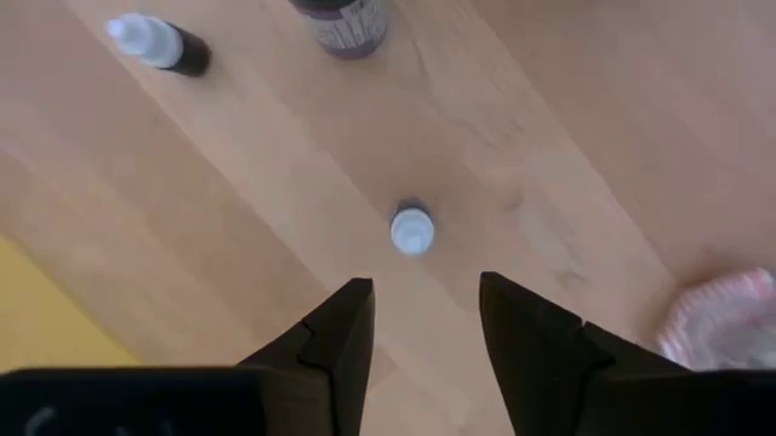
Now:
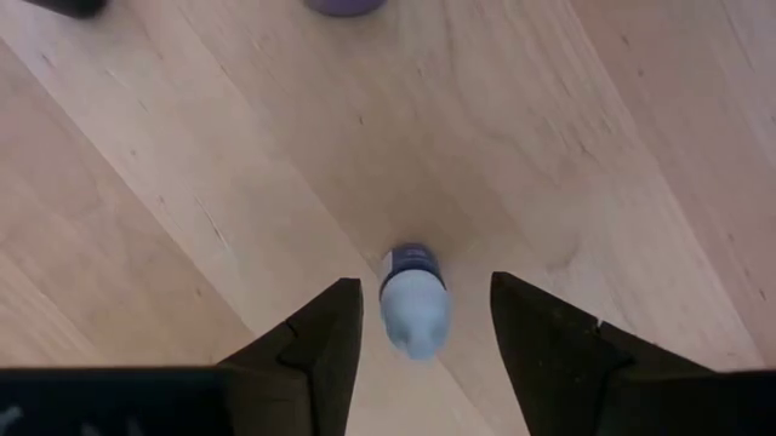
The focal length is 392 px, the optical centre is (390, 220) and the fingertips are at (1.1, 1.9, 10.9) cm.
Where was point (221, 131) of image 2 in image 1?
[280, 137]
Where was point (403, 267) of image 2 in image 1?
[403, 208]
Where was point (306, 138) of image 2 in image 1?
[334, 136]
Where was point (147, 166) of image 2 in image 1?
[235, 162]
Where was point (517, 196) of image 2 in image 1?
[476, 161]
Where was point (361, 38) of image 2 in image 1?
[367, 71]
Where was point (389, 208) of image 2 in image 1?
[392, 177]
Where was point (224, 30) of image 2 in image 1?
[280, 76]
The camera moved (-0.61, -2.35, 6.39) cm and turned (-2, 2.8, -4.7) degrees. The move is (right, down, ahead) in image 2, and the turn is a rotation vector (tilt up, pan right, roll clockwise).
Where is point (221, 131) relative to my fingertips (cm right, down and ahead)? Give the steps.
Same point in image 1: (280, 137)
Lens distortion: small
Corrected for the turn = (280, 137) rotated by (2, -2.8, 4.7) degrees = (266, 111)
Shift in x = 266 - 221 = 45 px
Pixels from centre = 266 - 390 = -124 px
Depth = (focal length × move right - pixels from centre × move ahead) / shift = (392 × (-0.61) - (-124) × 6.39) / 45 = (-239.12 - (-792.36)) / 45 = 553.24 / 45 = 12.3 cm
Right of the camera = (x - centre x) × depth / focal length = (221 - 390) × 12.3 / 392 = -5.3 cm
Down from the camera = (y - centre y) × depth / focal length = (131 - 220) × 12.3 / 392 = -2.8 cm
Offset = (right, down, depth) - fingertips = (-5.3, -2.8, 12.3) - (1.1, 1.9, 10.9) = (-6.4, -4.7, 1.4) cm
Between the fingers? no
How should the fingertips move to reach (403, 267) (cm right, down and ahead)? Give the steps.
Same point in image 1: (403, 208)
Lens distortion: small
Corrected for the turn = (403, 208) rotated by (2, -2.8, 4.7) degrees = (385, 195)
Shift in y = 195 - 267 = -72 px
Pixels from centre = 195 - 220 = -25 px
Depth = (focal length × move down - pixels from centre × move ahead) / shift = (392 × (-2.35) - (-25) × 6.39) / (-72) = (-921.2 - (-159.75)) / (-72) = -761.45 / (-72) = 10.6 cm
Right of the camera = (x - centre x) × depth / focal length = (403 - 390) × 10.6 / 392 = 0.4 cm
Down from the camera = (y - centre y) × depth / focal length = (267 - 220) × 10.6 / 392 = 1.3 cm
Offset = (right, down, depth) - fingertips = (0.4, 1.3, 10.6) - (1.1, 1.9, 10.9) = (-0.7, -0.6, -0.3) cm
Between the fingers? yes
